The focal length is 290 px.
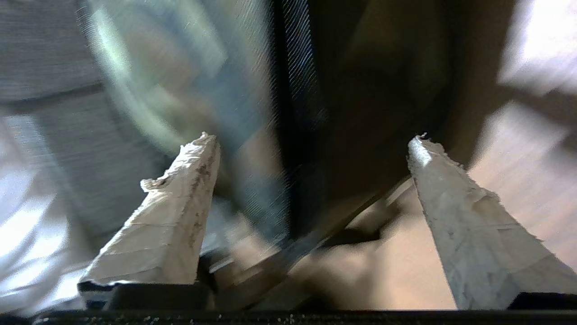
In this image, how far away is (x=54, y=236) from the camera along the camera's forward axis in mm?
626

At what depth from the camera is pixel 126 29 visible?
23.1cm

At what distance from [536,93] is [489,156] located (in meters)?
0.055

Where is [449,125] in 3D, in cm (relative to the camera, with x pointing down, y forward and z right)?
(-3.1, 23.6, 13.0)

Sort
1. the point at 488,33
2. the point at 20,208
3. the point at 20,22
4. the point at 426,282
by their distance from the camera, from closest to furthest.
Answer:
the point at 488,33 < the point at 426,282 < the point at 20,22 < the point at 20,208

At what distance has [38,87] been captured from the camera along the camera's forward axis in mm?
523

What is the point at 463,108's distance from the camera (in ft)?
0.748

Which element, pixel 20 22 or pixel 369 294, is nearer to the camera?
pixel 369 294

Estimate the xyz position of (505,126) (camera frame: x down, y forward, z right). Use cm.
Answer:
(-2.7, 21.1, 15.7)

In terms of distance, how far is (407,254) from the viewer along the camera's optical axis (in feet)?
1.054

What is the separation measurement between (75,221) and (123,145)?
199 mm

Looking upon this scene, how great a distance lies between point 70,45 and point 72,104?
0.117 meters

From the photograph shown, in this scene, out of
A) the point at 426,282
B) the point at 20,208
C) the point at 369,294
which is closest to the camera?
the point at 426,282

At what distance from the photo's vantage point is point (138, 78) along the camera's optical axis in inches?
9.89

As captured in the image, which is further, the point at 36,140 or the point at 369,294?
the point at 36,140

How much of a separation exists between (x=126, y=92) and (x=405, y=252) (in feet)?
1.102

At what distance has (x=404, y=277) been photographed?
0.335 metres

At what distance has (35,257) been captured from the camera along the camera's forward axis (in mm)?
615

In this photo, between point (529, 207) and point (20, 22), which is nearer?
point (529, 207)

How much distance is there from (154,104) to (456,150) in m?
0.258

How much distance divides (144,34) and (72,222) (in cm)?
61.2

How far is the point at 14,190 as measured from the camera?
56.6 cm

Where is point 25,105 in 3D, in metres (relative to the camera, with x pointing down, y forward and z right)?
(-0.109, 0.541, -0.500)
